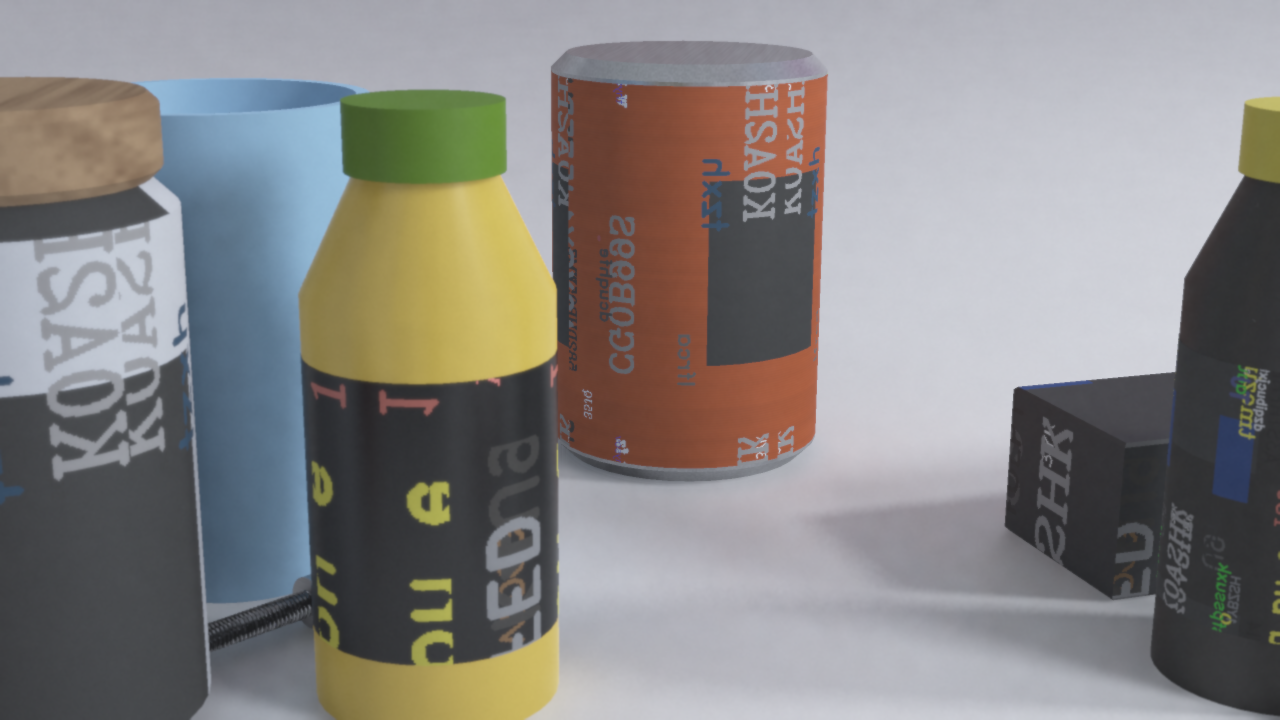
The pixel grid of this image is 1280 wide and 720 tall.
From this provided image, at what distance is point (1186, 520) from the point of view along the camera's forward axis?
0.342 m

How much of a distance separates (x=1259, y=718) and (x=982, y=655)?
0.182 ft

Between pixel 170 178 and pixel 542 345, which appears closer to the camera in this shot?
pixel 542 345

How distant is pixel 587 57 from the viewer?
1.485 feet

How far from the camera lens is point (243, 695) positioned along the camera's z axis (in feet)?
1.126

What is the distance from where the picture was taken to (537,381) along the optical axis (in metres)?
0.320

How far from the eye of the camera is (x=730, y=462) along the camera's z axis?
46.3 cm

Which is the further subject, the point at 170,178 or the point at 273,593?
the point at 273,593

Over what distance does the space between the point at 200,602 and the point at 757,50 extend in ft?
0.747

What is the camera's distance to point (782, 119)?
1.460ft

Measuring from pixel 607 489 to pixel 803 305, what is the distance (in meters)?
0.071

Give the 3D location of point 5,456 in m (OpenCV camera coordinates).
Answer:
(-0.103, 0.016, 0.285)

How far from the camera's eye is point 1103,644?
36.9 centimetres

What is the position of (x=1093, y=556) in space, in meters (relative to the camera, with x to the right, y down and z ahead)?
(0.102, 0.044, 0.396)

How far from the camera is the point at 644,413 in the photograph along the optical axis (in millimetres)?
459

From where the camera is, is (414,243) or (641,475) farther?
(641,475)

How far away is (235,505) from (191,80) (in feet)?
0.335
